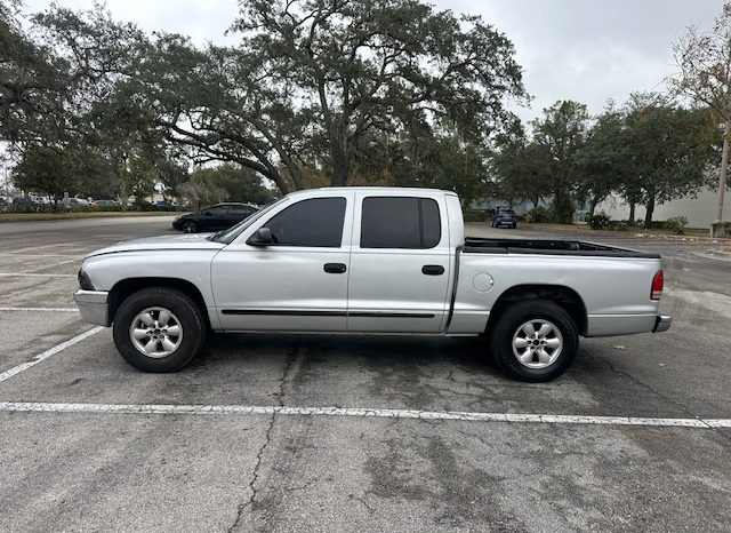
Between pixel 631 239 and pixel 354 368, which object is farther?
pixel 631 239

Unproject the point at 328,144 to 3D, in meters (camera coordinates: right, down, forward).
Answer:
(-2.34, -7.66, 32.12)

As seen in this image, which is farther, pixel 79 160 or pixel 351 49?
pixel 79 160

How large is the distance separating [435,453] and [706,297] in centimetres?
888

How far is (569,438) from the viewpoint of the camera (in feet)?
12.4

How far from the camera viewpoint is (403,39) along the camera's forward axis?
23.5 m

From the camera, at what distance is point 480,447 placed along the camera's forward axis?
142 inches

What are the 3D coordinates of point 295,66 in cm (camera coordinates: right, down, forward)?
(-339, -961, 2459)

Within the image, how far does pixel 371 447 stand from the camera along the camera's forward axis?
139 inches

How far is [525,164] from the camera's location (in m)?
44.4

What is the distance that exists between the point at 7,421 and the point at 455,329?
3740 mm

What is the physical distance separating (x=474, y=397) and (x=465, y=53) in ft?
77.5

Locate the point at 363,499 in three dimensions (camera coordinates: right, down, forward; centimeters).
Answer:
(-1, 134, 294)

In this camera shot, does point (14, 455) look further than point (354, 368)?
No

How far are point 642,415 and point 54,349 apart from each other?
5.91 metres

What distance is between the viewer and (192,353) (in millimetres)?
4840

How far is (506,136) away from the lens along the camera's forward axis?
28.1 m

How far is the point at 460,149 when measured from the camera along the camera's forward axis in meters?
57.4

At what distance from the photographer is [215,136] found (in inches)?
1122

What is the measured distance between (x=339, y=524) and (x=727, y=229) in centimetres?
3592

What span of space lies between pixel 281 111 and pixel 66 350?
2389 cm

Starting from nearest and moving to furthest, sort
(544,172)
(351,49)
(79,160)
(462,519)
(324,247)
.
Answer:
(462,519)
(324,247)
(351,49)
(79,160)
(544,172)

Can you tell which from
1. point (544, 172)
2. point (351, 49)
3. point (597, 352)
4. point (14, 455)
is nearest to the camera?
point (14, 455)
